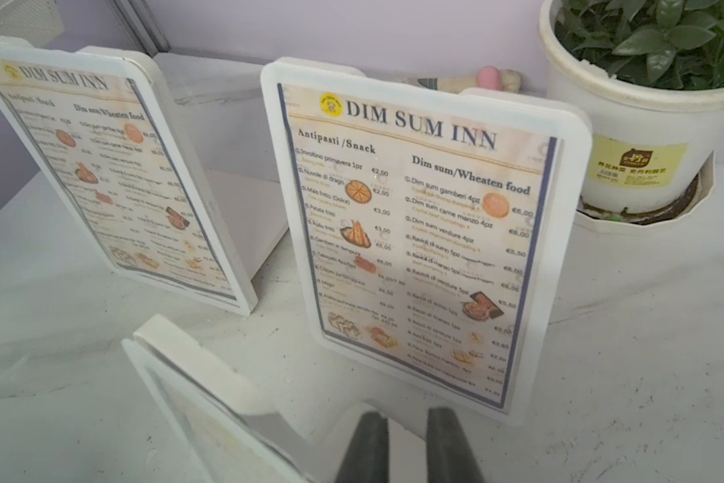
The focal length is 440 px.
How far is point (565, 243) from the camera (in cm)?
20.6
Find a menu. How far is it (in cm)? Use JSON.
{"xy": [424, 187], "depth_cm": 22.7}
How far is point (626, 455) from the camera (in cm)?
28.4
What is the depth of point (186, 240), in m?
0.336
